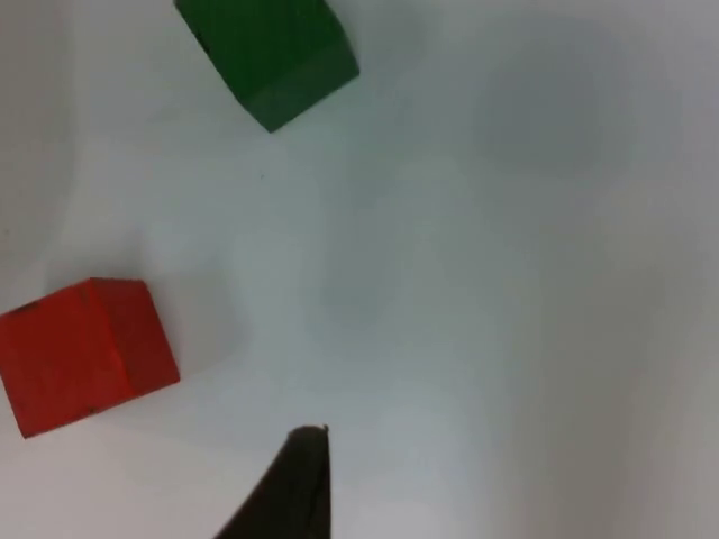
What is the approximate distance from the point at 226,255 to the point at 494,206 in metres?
0.121

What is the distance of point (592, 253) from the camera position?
0.951ft

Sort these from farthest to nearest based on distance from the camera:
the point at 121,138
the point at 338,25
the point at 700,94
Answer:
the point at 121,138 > the point at 700,94 > the point at 338,25

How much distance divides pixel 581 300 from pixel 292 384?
13.0cm

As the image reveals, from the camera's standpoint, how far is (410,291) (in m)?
0.299

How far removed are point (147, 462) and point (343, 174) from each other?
15.7 centimetres

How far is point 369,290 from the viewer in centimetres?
30.1

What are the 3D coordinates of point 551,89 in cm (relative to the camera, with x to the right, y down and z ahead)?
(8.2, -8.5, 29.3)

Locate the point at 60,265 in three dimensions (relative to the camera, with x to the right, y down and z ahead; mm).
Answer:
(-137, -11, 318)

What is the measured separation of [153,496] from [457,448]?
0.139 metres

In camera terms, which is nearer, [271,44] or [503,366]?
[271,44]

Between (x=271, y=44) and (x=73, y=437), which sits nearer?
(x=271, y=44)

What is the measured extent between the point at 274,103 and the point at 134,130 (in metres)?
0.078

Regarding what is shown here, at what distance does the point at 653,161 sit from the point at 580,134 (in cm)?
3.2

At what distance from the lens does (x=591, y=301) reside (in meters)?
0.290

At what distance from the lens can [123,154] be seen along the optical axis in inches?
12.40

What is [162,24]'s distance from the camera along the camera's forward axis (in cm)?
31.4

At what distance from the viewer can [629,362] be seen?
0.943ft

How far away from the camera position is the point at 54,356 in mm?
266

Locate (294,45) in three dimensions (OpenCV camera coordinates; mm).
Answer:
(-23, -90, 255)

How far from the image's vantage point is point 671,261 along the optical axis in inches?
11.27

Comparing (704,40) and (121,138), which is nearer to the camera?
(704,40)

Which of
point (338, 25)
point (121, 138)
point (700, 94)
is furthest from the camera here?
point (121, 138)
